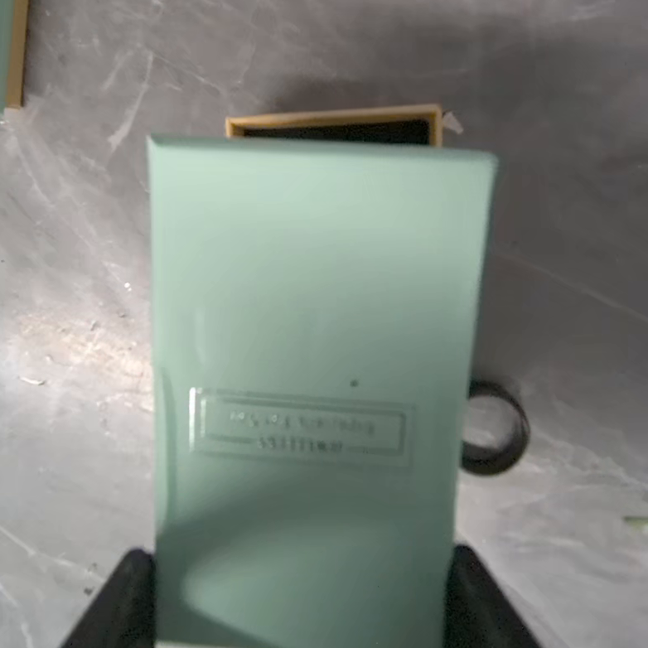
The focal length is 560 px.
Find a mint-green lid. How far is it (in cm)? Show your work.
Location: (315, 337)
Opposite edges: (154, 379), (463, 413)
Apparent size = √((463 - 154)² + (413 - 379)²) = 311 px
Physical size ≈ 4.6 cm
Depth = focal length × physical size / apparent size = 560 × 4.6 / 311 = 8.3 cm
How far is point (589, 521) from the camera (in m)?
0.154
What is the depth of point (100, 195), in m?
0.158
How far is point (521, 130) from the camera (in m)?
0.143
